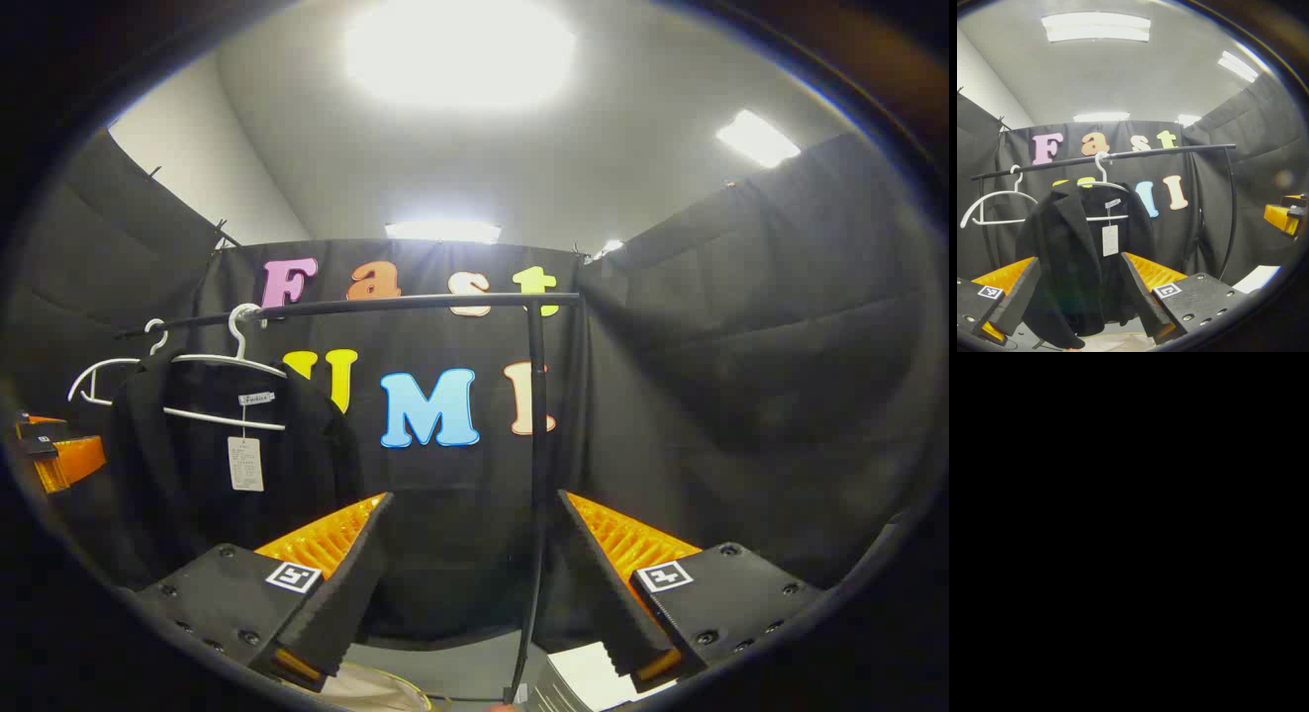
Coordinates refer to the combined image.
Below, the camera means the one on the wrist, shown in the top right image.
depth of the black rail located at (x=1157, y=151): 0.484 metres.
depth at the spot at (x=1127, y=102): 2.693 metres.
estimated depth of the spot at (x=1133, y=259): 0.139 metres.
camera-nearest of the spot at (x=1109, y=96) and the spot at (x=1042, y=151): The spot at (x=1042, y=151).
the spot at (x=1168, y=247) camera range: 1.021 metres.
the spot at (x=999, y=283) camera range: 0.055 metres.
the spot at (x=1012, y=139) depth from viewpoint: 1.096 metres.
